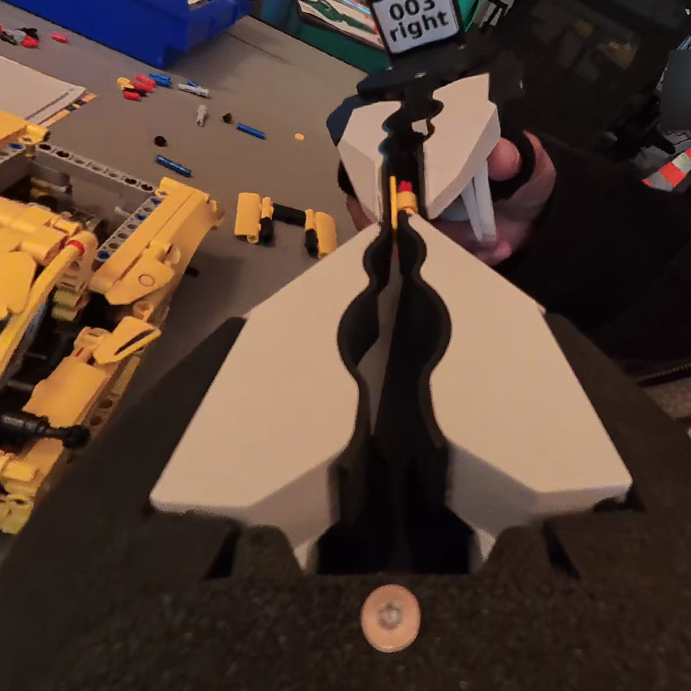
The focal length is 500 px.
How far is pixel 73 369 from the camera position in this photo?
18.4 centimetres

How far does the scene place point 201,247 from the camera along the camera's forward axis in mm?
307

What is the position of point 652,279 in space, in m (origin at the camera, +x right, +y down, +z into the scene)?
(0.197, -0.044, 0.298)

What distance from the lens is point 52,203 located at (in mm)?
256

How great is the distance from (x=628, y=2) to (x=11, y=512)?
135.9 centimetres

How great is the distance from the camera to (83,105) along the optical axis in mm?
361

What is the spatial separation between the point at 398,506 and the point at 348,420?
0.154 m

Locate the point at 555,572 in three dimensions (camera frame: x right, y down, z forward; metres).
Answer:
(0.025, 0.025, 0.060)

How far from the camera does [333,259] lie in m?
0.112

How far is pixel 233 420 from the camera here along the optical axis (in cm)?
8.0

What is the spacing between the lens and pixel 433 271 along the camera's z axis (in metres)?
0.106

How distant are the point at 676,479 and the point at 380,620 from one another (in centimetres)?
4.3

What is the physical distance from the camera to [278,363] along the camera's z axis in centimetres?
8.8

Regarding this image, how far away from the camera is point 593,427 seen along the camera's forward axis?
7.3 cm

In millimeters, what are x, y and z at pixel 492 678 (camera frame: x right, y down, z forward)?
(14, 29, 50)
